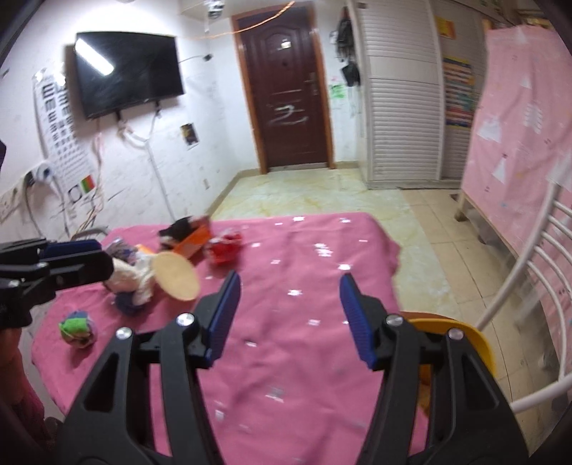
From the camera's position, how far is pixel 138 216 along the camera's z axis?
1.115 meters

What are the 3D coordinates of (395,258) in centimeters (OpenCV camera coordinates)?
(17.8, 5.5, 34.1)

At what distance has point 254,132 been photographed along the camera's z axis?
2381 millimetres

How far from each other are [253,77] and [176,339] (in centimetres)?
264.2

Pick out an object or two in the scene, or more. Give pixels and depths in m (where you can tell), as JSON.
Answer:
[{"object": "red wrapper", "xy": [227, 249], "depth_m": 0.266}, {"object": "white slatted chair", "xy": [536, 272]}, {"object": "yellow bin", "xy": [480, 346]}, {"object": "green ball", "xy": [77, 327]}]

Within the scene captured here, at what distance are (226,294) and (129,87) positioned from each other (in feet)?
4.761

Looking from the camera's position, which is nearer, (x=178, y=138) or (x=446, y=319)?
(x=446, y=319)

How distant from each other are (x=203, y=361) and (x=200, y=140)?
6.870 feet

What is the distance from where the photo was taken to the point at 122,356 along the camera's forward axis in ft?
0.162

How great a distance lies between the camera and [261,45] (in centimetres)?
181.4

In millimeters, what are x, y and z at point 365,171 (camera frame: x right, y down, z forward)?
(714, -516, 1963)

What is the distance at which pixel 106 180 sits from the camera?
0.857 m

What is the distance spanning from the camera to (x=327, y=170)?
2474 millimetres

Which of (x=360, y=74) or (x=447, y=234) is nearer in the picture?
(x=447, y=234)

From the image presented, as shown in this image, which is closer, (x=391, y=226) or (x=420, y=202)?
(x=391, y=226)

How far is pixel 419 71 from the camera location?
125.4 cm

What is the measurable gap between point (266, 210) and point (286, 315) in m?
1.749

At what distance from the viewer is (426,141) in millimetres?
1599
